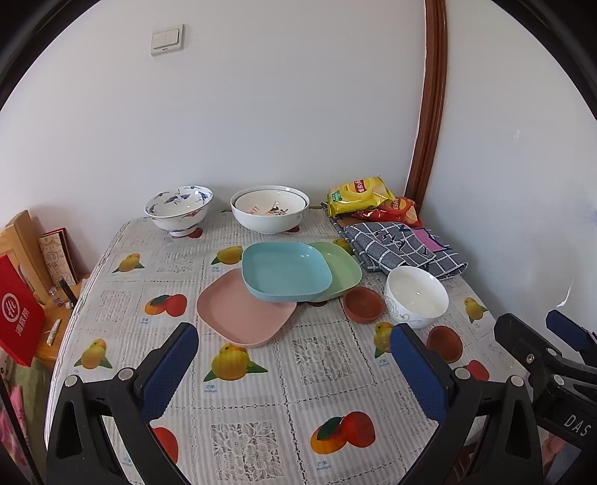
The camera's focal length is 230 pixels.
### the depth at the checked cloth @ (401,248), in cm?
49.3 cm

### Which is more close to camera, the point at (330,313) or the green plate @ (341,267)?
the point at (330,313)

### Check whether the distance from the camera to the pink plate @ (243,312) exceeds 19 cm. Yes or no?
yes

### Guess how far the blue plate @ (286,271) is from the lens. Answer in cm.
39.5 cm

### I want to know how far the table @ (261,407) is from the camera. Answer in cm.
24.3 cm

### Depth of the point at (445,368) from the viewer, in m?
0.067 m

